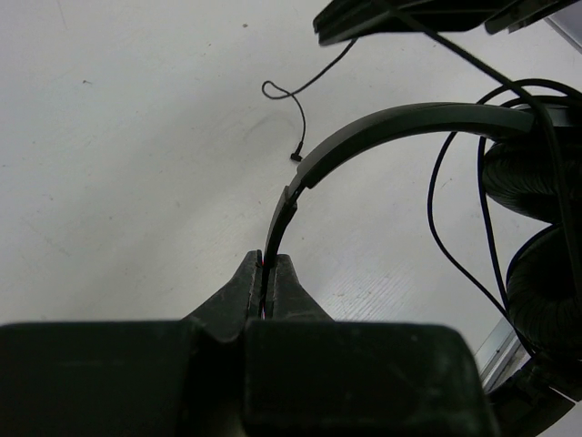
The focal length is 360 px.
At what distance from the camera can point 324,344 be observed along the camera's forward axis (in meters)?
0.03

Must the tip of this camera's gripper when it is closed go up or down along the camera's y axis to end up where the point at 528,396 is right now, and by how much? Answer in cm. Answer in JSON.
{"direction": "down", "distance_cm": 6.1}

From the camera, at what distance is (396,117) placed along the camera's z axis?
108mm

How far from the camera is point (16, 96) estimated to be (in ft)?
1.27

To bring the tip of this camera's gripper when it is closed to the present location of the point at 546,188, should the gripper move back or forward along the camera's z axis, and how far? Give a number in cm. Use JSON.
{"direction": "back", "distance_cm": 3.0}

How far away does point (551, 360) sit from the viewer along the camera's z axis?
152 mm

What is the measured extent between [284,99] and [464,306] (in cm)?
32.6

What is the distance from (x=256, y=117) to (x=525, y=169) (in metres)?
0.34

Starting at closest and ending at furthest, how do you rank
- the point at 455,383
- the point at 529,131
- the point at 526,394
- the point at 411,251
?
the point at 455,383 → the point at 529,131 → the point at 526,394 → the point at 411,251

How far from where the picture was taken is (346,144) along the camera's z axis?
112mm

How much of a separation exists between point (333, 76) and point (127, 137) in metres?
0.27

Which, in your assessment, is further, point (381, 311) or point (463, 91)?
point (463, 91)

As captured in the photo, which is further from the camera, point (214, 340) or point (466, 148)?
point (466, 148)

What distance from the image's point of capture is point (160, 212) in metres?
0.38

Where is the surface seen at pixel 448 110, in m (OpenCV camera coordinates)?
(0.049, -0.033, 0.105)

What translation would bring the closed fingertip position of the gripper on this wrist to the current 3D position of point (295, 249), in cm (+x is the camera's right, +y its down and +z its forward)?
(1.7, 1.4, 24.7)

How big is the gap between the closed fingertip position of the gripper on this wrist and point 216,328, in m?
0.08

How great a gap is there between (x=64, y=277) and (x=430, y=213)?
409 mm

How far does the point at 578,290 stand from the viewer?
143 millimetres

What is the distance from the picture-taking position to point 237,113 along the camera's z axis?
42.6 centimetres

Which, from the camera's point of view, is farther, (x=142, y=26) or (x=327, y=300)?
(x=142, y=26)

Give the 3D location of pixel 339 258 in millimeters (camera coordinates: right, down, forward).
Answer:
(62, 41, 403)

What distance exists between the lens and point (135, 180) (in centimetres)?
38.6

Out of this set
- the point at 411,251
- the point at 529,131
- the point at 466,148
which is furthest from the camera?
the point at 466,148

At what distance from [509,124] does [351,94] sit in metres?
0.38

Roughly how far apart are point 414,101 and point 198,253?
1.116ft

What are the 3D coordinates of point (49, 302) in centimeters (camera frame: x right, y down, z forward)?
(-22.8, 7.8, 34.3)
